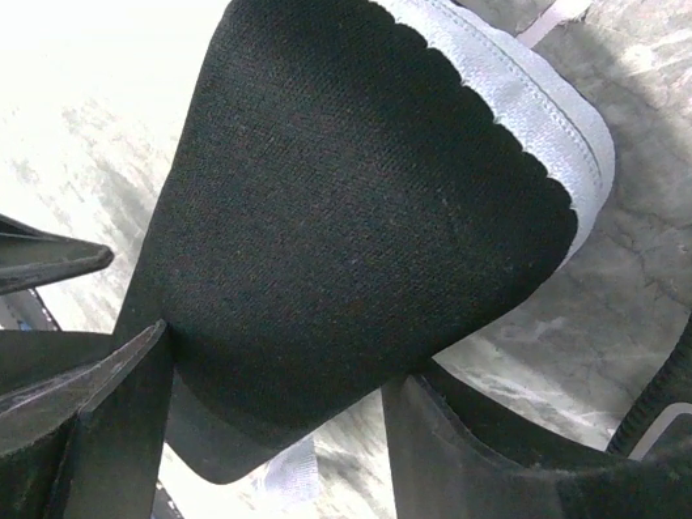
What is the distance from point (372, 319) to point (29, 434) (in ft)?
0.19

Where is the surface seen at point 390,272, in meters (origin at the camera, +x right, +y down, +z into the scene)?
(0.007, 0.002, 0.099)

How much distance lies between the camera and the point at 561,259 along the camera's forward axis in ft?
0.30

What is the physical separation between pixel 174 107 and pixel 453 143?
144 millimetres

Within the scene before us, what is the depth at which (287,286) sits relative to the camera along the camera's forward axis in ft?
0.37

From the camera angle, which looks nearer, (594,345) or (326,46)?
(326,46)

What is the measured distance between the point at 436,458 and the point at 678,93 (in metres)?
0.08

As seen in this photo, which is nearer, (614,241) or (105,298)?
(614,241)

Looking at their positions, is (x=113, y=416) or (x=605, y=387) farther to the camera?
(x=605, y=387)

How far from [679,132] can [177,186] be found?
0.322 feet

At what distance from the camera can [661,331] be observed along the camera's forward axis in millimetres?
127

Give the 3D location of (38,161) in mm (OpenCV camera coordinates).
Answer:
(-173, -55, 305)

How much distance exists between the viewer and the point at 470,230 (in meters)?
0.09

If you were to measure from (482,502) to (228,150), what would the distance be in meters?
0.07

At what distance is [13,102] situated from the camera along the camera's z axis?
294 millimetres

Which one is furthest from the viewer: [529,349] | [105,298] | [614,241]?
[105,298]

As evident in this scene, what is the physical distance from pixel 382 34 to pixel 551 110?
0.03 meters

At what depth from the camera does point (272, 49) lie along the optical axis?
0.305ft

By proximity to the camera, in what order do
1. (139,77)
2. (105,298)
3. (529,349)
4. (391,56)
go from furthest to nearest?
(105,298) → (139,77) → (529,349) → (391,56)

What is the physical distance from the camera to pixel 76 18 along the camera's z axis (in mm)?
222

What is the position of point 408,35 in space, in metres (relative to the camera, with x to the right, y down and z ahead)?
(0.010, -0.035, 0.090)

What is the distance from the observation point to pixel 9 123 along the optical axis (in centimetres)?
30.9

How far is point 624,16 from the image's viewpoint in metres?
0.11
